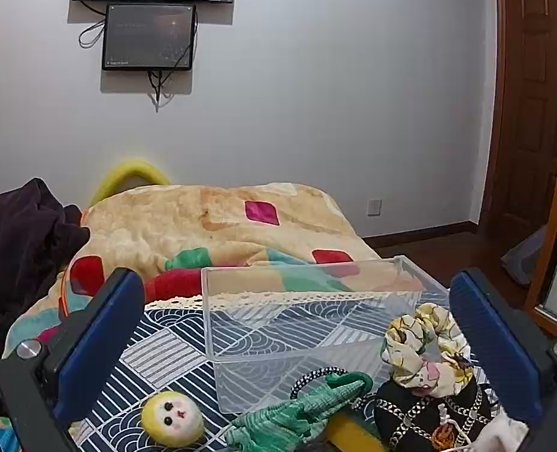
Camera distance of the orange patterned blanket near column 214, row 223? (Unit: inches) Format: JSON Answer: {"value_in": 33.3}
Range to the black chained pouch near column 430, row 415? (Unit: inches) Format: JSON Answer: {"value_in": 9.6}
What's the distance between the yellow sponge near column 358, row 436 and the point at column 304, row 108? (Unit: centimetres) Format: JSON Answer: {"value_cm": 163.9}
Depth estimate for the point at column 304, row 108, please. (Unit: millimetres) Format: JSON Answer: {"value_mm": 1706}
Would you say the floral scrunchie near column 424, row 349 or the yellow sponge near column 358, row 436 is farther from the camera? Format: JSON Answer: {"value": "floral scrunchie"}
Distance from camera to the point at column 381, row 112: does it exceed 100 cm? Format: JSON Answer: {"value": true}
